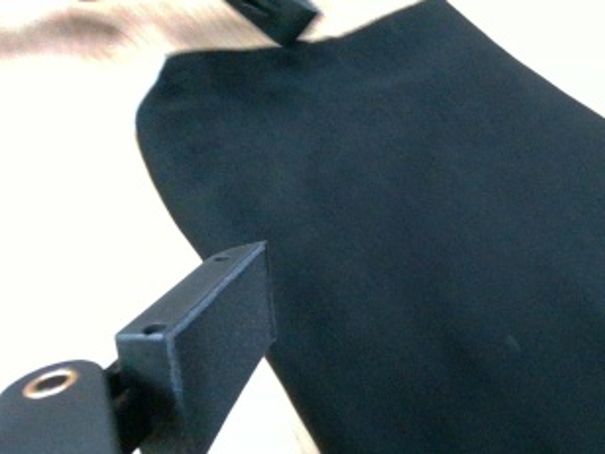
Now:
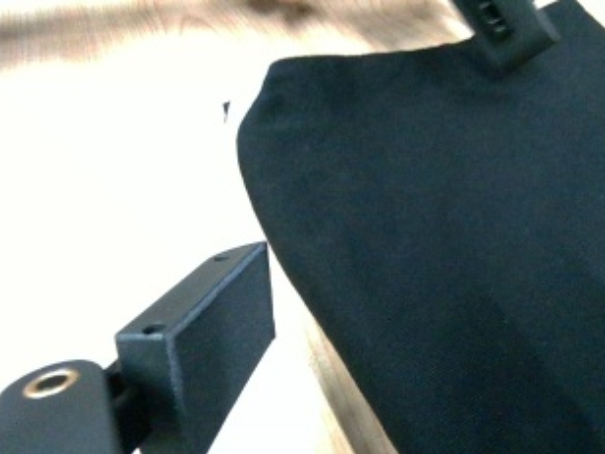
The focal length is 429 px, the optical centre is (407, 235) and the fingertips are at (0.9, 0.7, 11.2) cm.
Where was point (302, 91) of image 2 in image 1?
[197, 81]
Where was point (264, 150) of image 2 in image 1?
[163, 139]
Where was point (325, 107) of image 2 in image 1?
[219, 94]
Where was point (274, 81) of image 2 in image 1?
[169, 72]
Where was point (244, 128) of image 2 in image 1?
[143, 112]
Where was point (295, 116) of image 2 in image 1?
[191, 103]
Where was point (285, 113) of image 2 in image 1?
[182, 99]
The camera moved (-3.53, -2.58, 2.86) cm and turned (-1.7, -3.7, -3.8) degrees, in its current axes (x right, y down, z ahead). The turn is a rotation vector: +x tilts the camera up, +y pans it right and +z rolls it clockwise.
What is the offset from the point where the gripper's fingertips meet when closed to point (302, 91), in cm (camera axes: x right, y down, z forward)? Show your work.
Match in image 1: (197, 81)
Lens distortion: small
With the camera's turn undone = (197, 81) rotated by (1.7, 3.7, 3.8) degrees = (239, 59)
Parallax in x = 239 - 302 = -63 px
Pixels from centre = 239 - 407 = -168 px
Depth = (focal length * move right - pixels from centre * move ahead) / parallax = (429 * (-3.53) - (-168) * 2.86) / (-63) = (-1514.37 - (-480.48)) / (-63) = -1033.89 / (-63) = 16.4 cm
Right of the camera = (x - centre x) * depth / focal length = (302 - 407) * 16.4 / 429 = -4.0 cm
Down from the camera = (y - centre y) * depth / focal length = (91 - 235) * 16.4 / 429 = -5.5 cm
From the fingertips = (right, down, depth) - fingertips = (-4.0, -5.5, 16.4) - (0.9, 0.7, 11.2) = (-4.9, -6.2, 5.2) cm
If I closed now, would that point be between the fingertips? no
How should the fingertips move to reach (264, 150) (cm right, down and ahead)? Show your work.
Match in image 1: (163, 139)
Lens distortion: small
With the camera's turn undone = (163, 139) rotated by (1.7, 3.7, 3.8) degrees = (204, 114)
Parallax in x = 204 - 264 = -60 px
Pixels from centre = 204 - 407 = -203 px
Depth = (focal length * move right - pixels from centre * move ahead) / parallax = (429 * (-3.53) - (-203) * 2.86) / (-60) = (-1514.37 - (-580.58)) / (-60) = -933.79 / (-60) = 15.6 cm
Right of the camera = (x - centre x) * depth / focal length = (264 - 407) * 15.6 / 429 = -5.2 cm
Down from the camera = (y - centre y) * depth / focal length = (150 - 235) * 15.6 / 429 = -3.1 cm
From the fingertips = (right, down, depth) - fingertips = (-5.2, -3.1, 15.6) - (0.9, 0.7, 11.2) = (-6.1, -3.8, 4.4) cm
If I closed now, would that point be between the fingertips? no
